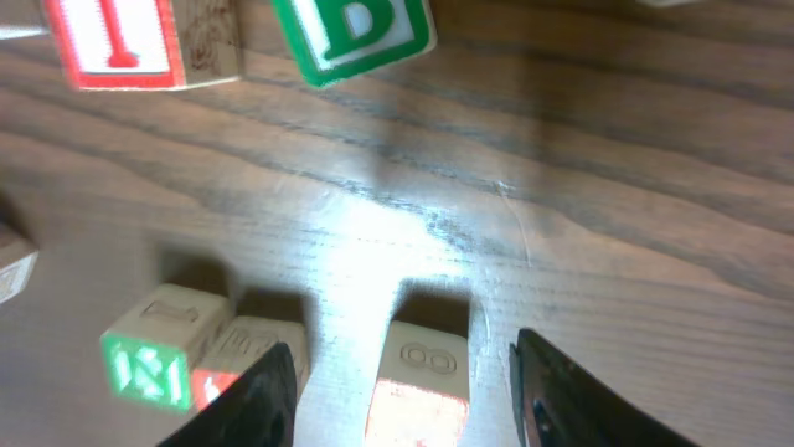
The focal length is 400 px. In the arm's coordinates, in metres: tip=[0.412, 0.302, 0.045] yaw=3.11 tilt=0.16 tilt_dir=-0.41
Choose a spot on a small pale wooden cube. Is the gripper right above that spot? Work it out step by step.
Small pale wooden cube: pixel (20, 253)
Spot straight below the gripper: (415, 270)
Offset right in the image ≈ -0.156 m
Offset up in the image ≈ -0.002 m
Image right, in the arm's axes = (cos(yaw), sin(yaw)) = (cos(3.11), sin(3.11)) = (-1.000, 0.032)
Image up, in the arm's axes = (-sin(yaw), cos(yaw)) = (-0.032, -1.000)
Move = offset right × image right + offset up × image up = -0.156 × (-1.000, 0.032) + (-0.002) × (-0.032, -1.000) = (0.156, -0.003) m
Target = tip + move = (0.412, 0.302) + (0.156, -0.003) = (0.568, 0.299) m
Length of the move = √(0.156² + (-0.003)²) = 0.156 m
Lined up (within 0.02 m)? 0.156 ≥ 0.02, so no
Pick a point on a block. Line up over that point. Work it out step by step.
Block: pixel (137, 44)
Spot straight below the gripper: (415, 270)
Offset right in the image ≈ -0.062 m
Offset up in the image ≈ 0.072 m
Image right, in the arm's axes = (cos(yaw), sin(yaw)) = (cos(3.11), sin(3.11)) = (-1.000, 0.032)
Image up, in the arm's axes = (-sin(yaw), cos(yaw)) = (-0.032, -1.000)
Move = offset right × image right + offset up × image up = -0.062 × (-1.000, 0.032) + 0.072 × (-0.032, -1.000) = (0.060, -0.074) m
Target = tip + move = (0.412, 0.302) + (0.060, -0.074) = (0.472, 0.228) m
Length of the move = √(0.060² + (-0.074)²) = 0.095 m
Lined up before moving (within 0.02 m)? 0.095 ≥ 0.02, so no
